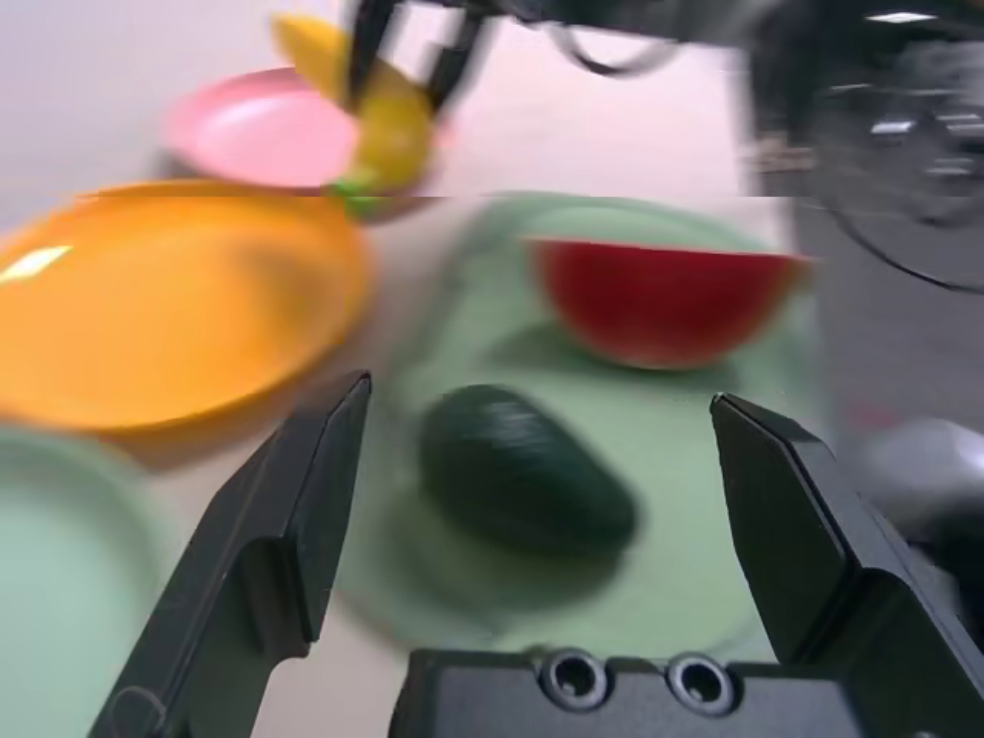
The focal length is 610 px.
**Sweeping your gaze up the frame from its lower edge, which would you notice first, the watermelon wedge at x=648, y=306 or the dark green avocado at x=503, y=469?**
The dark green avocado

**Where should a robot be, right or left of the watermelon wedge at x=648, y=306, to push it away from the side edge of the picture it's nearest?**
Right

**If x were measured rightward from the left edge, which of the watermelon wedge at x=648, y=306 and the image centre would have the higher x, the object or the centre?**
The object

